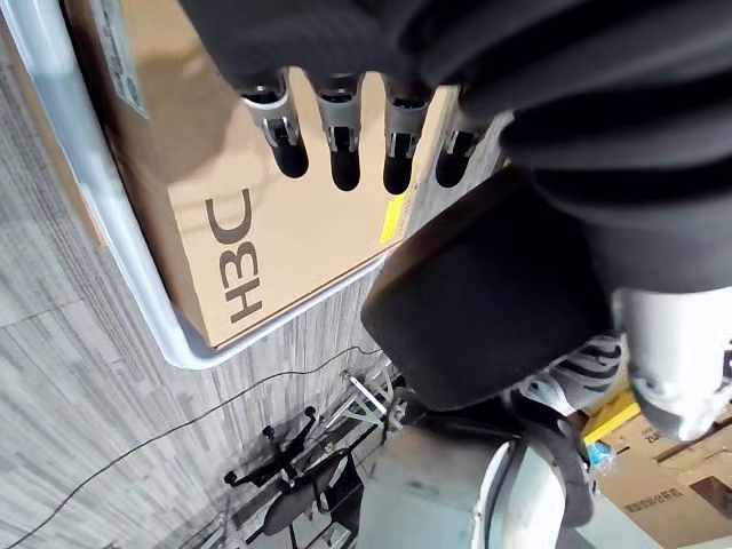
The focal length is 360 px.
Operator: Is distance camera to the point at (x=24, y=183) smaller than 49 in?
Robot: Yes
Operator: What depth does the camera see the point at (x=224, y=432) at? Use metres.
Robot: 1.633 m or so.
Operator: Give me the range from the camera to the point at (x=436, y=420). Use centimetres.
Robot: I'd say 15.3 cm.
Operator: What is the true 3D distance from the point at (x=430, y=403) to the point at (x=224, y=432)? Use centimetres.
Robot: I get 178.6 cm.
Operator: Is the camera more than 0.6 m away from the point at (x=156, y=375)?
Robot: Yes
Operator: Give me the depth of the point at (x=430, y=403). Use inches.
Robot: Approximately 5.0 in.
